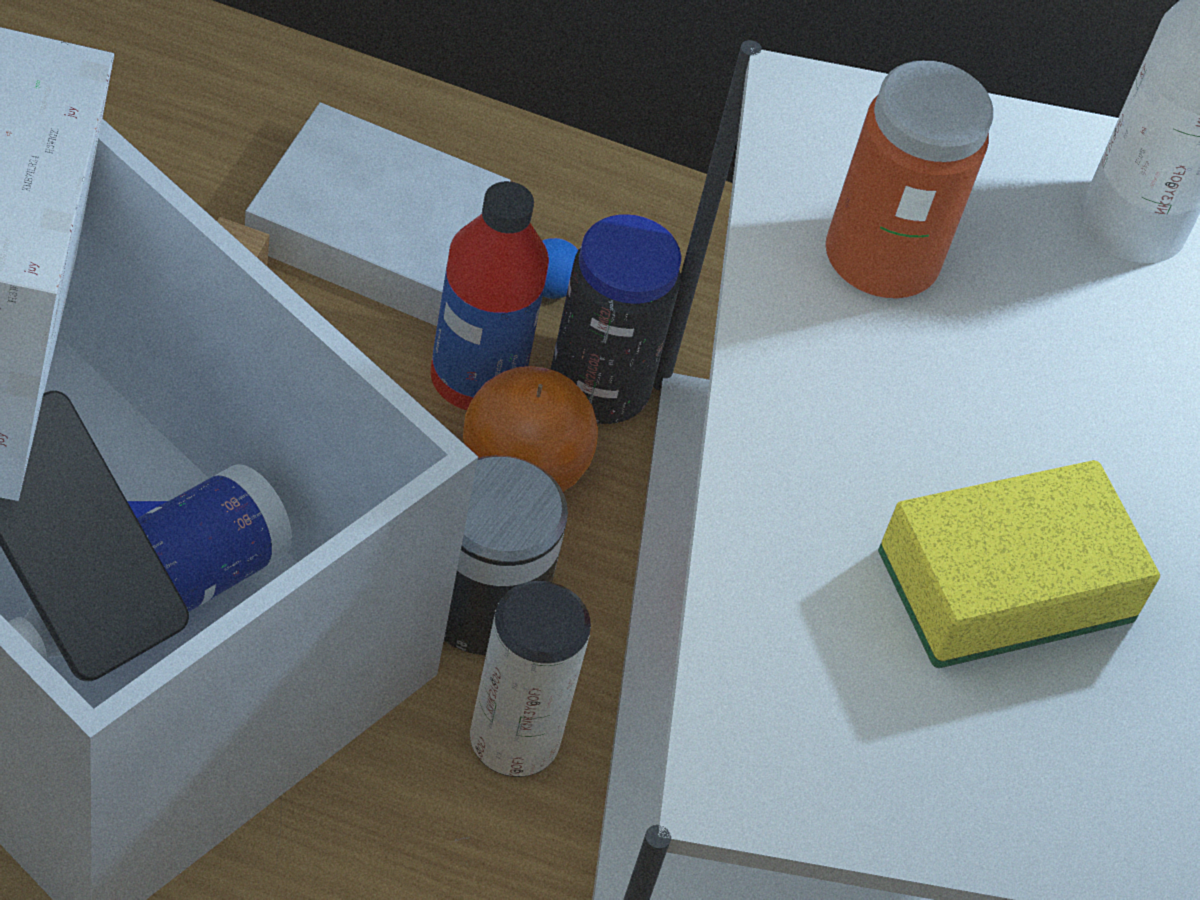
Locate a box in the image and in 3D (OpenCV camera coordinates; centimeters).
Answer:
(368, 210), at (-15.1, -15.6, 175.6)

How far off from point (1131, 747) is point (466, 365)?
0.56 meters

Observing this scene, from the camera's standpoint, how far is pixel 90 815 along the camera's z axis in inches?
53.29

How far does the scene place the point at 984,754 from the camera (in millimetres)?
1254

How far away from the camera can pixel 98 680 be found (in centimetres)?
155.9

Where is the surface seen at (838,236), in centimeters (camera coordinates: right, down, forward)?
(12.3, -11.1, 139.7)

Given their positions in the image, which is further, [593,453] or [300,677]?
[593,453]

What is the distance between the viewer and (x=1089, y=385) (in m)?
1.40

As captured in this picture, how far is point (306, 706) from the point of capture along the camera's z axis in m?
1.48

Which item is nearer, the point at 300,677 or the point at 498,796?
the point at 300,677

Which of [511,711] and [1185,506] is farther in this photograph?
[511,711]

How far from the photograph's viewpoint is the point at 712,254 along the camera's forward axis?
182.6cm

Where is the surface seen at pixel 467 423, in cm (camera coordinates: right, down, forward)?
(-8.1, -1.6, 165.1)

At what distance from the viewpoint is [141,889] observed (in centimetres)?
147.0

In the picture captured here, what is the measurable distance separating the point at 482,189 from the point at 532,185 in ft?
0.22

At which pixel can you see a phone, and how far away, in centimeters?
[85,551], 146.7 centimeters

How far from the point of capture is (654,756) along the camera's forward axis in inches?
61.88

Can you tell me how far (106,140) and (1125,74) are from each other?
29.41 inches

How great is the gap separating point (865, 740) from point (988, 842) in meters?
0.07
